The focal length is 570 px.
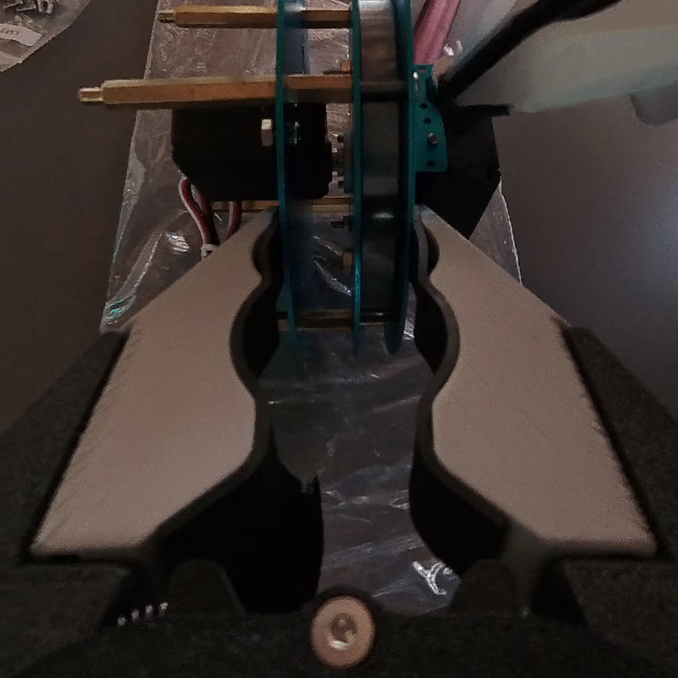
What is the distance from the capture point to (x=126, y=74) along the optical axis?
242 mm

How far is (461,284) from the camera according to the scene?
103 millimetres

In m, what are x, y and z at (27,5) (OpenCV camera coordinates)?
(-0.142, -0.154, 0.241)

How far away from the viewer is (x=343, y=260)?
163 mm

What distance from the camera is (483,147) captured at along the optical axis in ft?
0.495

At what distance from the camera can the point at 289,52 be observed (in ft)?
0.399

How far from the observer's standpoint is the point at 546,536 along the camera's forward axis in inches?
2.63

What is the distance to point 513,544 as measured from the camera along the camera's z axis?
68 millimetres

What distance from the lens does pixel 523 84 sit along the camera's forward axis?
125 millimetres

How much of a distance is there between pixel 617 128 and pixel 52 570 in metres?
0.365

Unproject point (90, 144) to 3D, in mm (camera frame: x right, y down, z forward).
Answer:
(-100, -81, 222)

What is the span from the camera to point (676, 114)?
0.152 metres

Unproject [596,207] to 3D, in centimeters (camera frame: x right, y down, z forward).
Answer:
(13.7, -7.3, 29.0)

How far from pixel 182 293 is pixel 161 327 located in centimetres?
1.0
